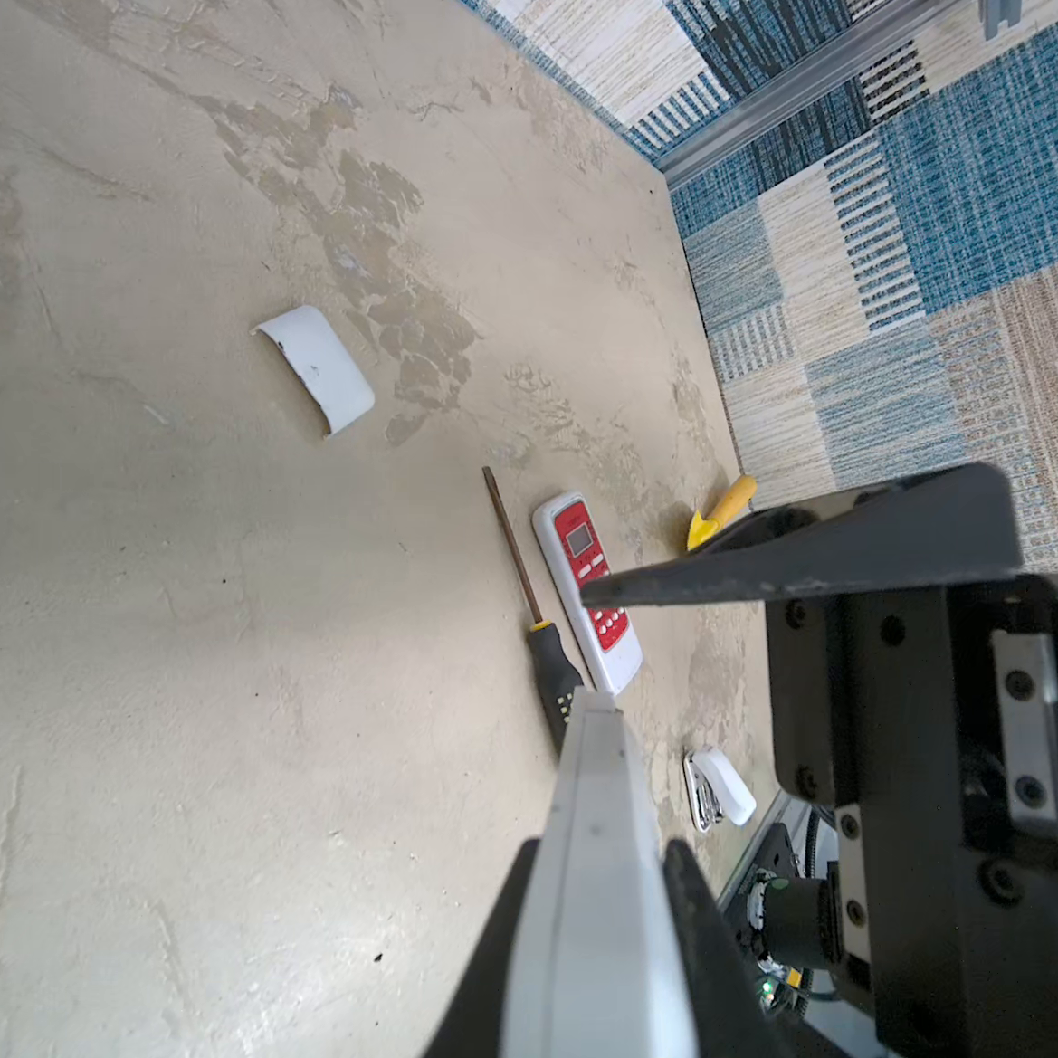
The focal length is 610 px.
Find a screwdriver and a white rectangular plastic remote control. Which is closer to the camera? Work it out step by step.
Screwdriver: at (557, 676), depth ≈ 37.0 cm
White rectangular plastic remote control: at (569, 540), depth ≈ 41.3 cm
Depths: 37.0 < 41.3
Closer: screwdriver
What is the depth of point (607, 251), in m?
0.606
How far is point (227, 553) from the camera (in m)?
0.246
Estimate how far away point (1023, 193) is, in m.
0.638
